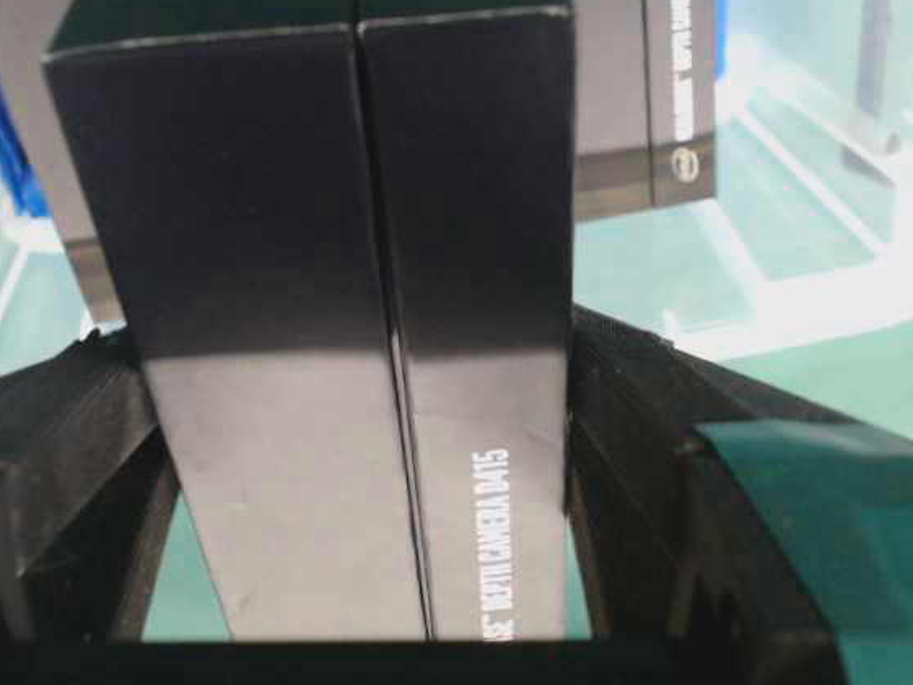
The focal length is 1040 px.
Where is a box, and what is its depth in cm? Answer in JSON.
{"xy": [345, 311], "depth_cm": 12.0}
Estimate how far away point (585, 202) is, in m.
0.327
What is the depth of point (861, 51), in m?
0.313
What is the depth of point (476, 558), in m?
0.150
